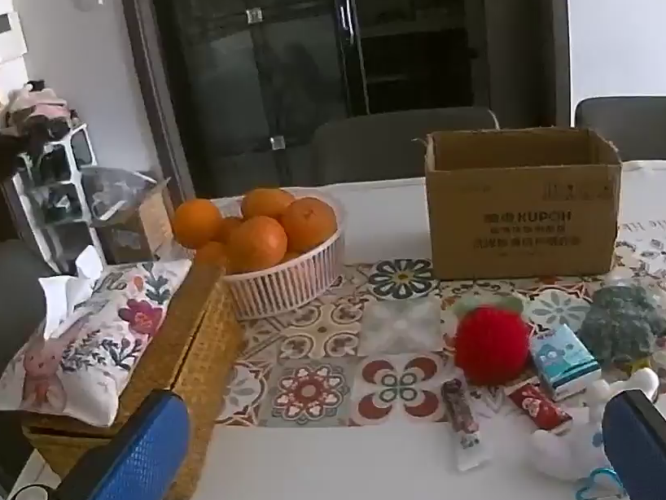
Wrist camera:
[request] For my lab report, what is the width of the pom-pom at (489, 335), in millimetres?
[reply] 71 millimetres
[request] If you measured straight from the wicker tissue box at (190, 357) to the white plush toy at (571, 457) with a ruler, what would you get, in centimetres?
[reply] 34.1 centimetres
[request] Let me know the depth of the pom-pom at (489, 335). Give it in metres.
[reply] 0.457 metres
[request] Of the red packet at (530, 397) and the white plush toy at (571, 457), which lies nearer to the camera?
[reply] the white plush toy
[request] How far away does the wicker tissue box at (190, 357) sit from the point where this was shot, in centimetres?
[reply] 42.8 centimetres
